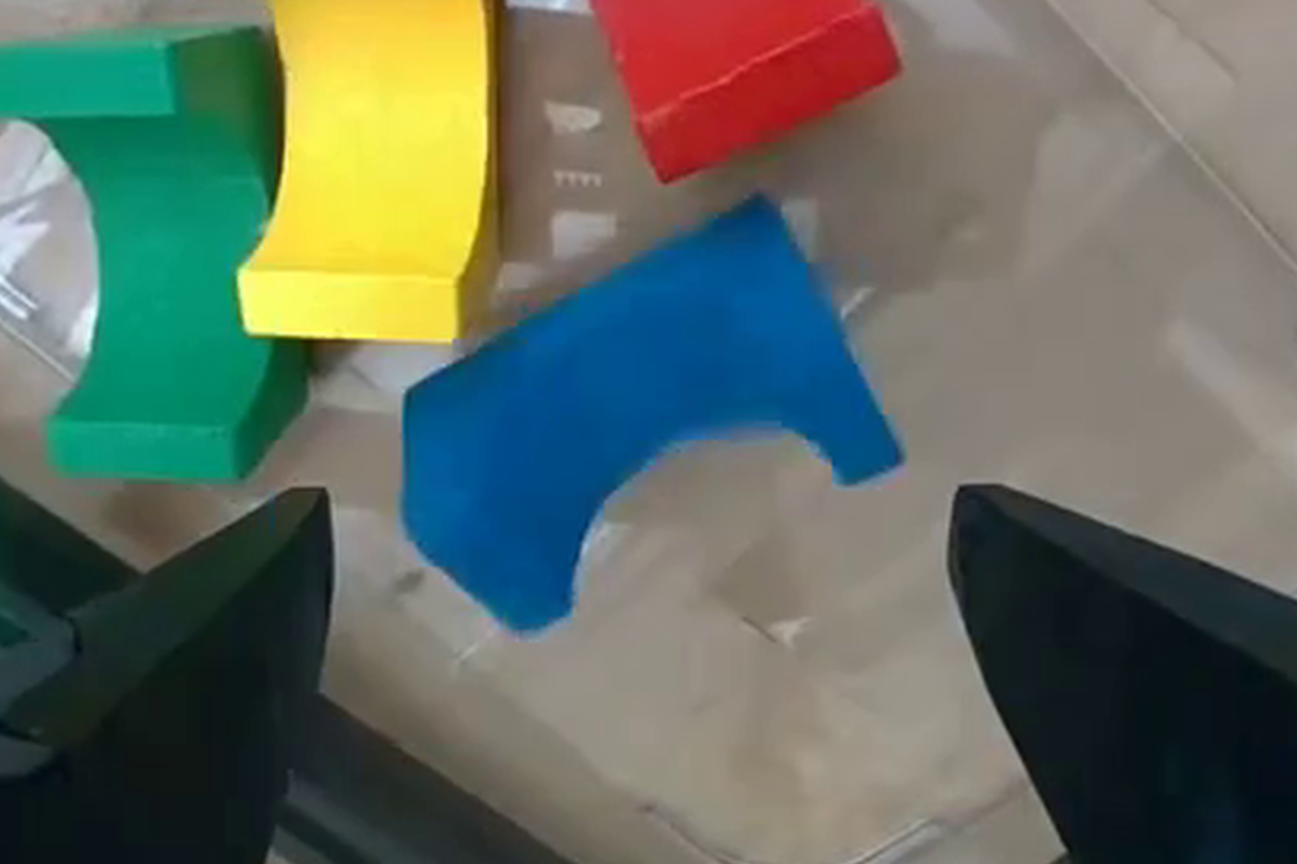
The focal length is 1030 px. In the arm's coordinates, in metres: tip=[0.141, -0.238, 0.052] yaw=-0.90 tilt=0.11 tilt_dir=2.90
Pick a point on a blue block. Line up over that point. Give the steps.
Blue block: at (694, 349)
Where the gripper would land: (633, 408)
Offset right in the picture ≈ 0.008 m
Offset up in the picture ≈ 0.008 m
Picture right, in the arm's axes = (cos(yaw), sin(yaw)) = (cos(-0.90), sin(-0.90)) = (0.622, -0.783)
Picture up, in the arm's axes = (-sin(yaw), cos(yaw)) = (0.783, 0.622)
Move = offset right × picture right + offset up × picture up = 0.008 × (0.622, -0.783) + 0.008 × (0.783, 0.622) = (0.011, -0.001) m
Target = tip + move = (0.141, -0.238) + (0.011, -0.001) = (0.152, -0.239) m
Length of the move = √(0.011² + (-0.001)²) = 0.011 m
Lined up to begin with (within 0.02 m)? 0.011 < 0.02, so yes
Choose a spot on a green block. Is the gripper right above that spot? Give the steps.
Green block: at (153, 102)
Where the gripper would land: (633, 408)
Offset right in the picture ≈ -0.062 m
Offset up in the picture ≈ 0.040 m
Picture right, in the arm's axes = (cos(yaw), sin(yaw)) = (cos(-0.90), sin(-0.90)) = (0.622, -0.783)
Picture up, in the arm's axes = (-sin(yaw), cos(yaw)) = (0.783, 0.622)
Move = offset right × picture right + offset up × picture up = -0.062 × (0.622, -0.783) + 0.040 × (0.783, 0.622) = (-0.007, 0.073) m
Target = tip + move = (0.141, -0.238) + (-0.007, 0.073) = (0.134, -0.165) m
Length of the move = √((-0.007)² + 0.073²) = 0.073 m
Lined up (within 0.02 m)? 0.073 ≥ 0.02, so no
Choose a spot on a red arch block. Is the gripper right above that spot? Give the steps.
Red arch block: at (735, 7)
Where the gripper would land: (633, 408)
Offset right in the picture ≈ 0.010 m
Offset up in the picture ≈ 0.051 m
Picture right, in the arm's axes = (cos(yaw), sin(yaw)) = (cos(-0.90), sin(-0.90)) = (0.622, -0.783)
Picture up, in the arm's axes = (-sin(yaw), cos(yaw)) = (0.783, 0.622)
Move = offset right × picture right + offset up × picture up = 0.010 × (0.622, -0.783) + 0.051 × (0.783, 0.622) = (0.046, 0.024) m
Target = tip + move = (0.141, -0.238) + (0.046, 0.024) = (0.187, -0.214) m
Length of the move = √(0.046² + 0.024²) = 0.052 m
Lined up (within 0.02 m)? 0.052 ≥ 0.02, so no
